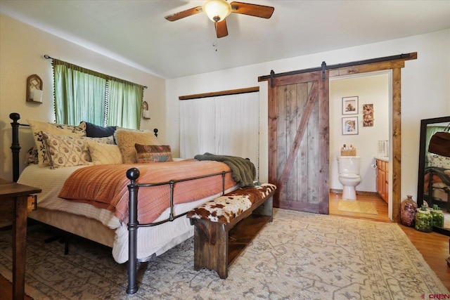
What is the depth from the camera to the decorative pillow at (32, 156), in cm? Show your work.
Edges: (34, 146), (34, 164)
Real size across the line of sight ≈ 20.8 cm
Apparent size = 164 − 146 = 18 px
Focal length ≈ 210 px
Depth = focal length × real size ÷ apparent size = 210 × 20.8 ÷ 18 = 242.7 cm
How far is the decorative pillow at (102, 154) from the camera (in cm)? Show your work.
Edges: (89, 153), (121, 153)
Real size across the line of sight ≈ 36.3 cm
Apparent size = 121 − 89 = 32 px
Depth = focal length × real size ÷ apparent size = 210 × 36.3 ÷ 32 = 238.2 cm
